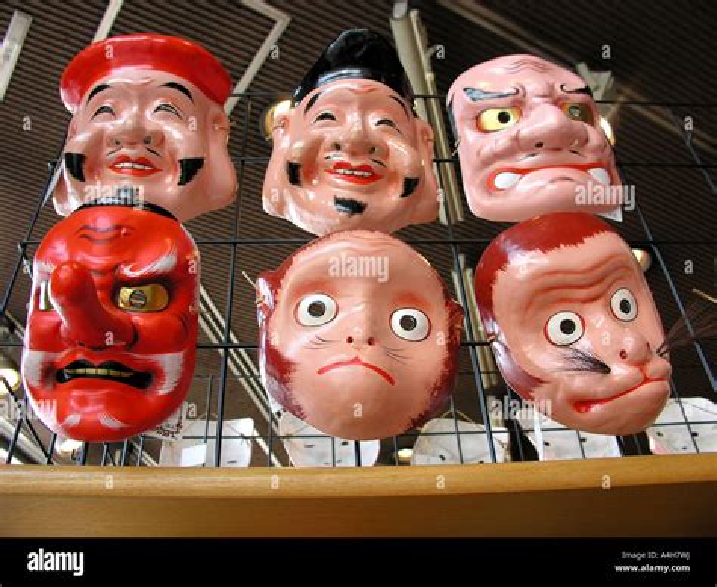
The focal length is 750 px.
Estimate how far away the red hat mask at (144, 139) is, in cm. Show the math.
Edge pixels: (179, 37), (179, 220)
True size ~ 27.2 cm
Size in pixels = 220 - 37 = 183 px
Depth = focal length * true size / size in pixels = 750 * 27.2 / 183 = 111.5 cm
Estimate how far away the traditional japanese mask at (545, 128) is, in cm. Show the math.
Edge pixels: (455, 140), (612, 140)
True size ~ 23.1 cm
Size in pixels = 612 - 455 = 157 px
Depth = focal length * true size / size in pixels = 750 * 23.1 / 157 = 110.4 cm
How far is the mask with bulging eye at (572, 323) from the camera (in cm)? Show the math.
Edge pixels: (572, 212), (572, 429)
True size ~ 27.2 cm
Size in pixels = 429 - 212 = 217 px
Depth = focal length * true size / size in pixels = 750 * 27.2 / 217 = 94.0 cm
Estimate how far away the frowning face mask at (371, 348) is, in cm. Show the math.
Edge pixels: (358, 231), (358, 441)
True size ~ 24.8 cm
Size in pixels = 441 - 231 = 210 px
Depth = focal length * true size / size in pixels = 750 * 24.8 / 210 = 88.6 cm
